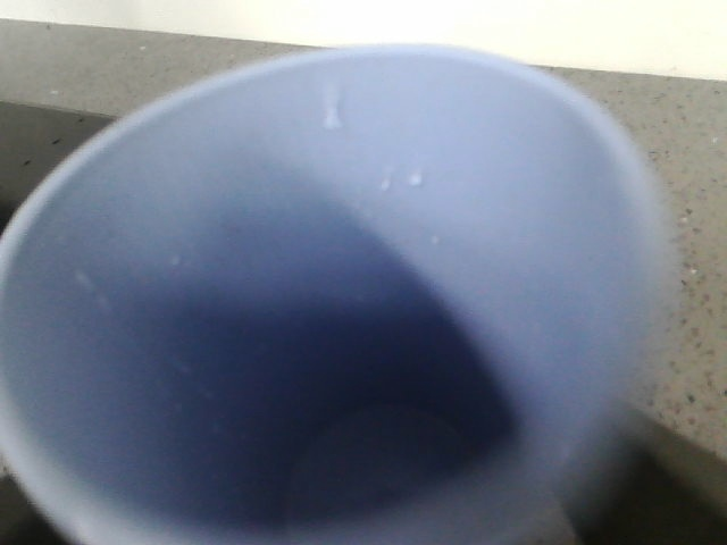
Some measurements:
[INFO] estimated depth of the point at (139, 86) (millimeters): 327
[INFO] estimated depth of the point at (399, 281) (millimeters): 124
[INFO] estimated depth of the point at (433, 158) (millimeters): 102
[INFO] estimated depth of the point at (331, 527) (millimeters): 139
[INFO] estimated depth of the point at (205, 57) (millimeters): 344
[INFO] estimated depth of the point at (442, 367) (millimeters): 137
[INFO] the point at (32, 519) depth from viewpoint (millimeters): 66
